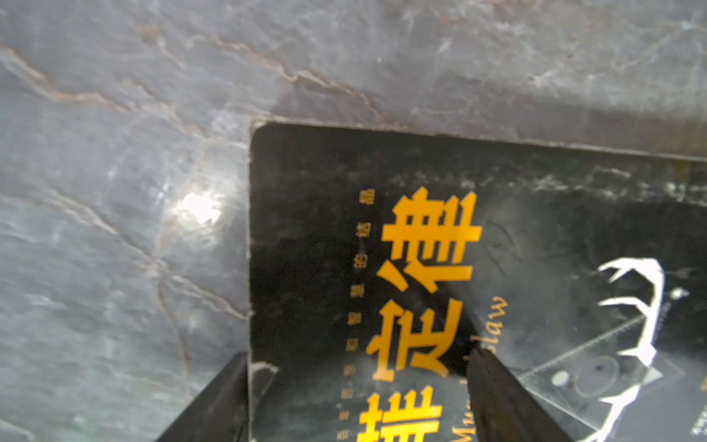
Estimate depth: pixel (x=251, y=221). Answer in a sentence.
Relative to the camera, pixel (x=251, y=221) sits at a depth of 7.2cm.
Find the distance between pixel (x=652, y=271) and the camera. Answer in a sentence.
The camera's distance to pixel (x=652, y=271) comes out to 9.6cm.
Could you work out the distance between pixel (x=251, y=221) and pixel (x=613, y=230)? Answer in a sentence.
The vector from pixel (x=251, y=221) to pixel (x=613, y=230) has a length of 10.2cm.
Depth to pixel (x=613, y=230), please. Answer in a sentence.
The distance from the camera to pixel (x=613, y=230) is 8.8cm.
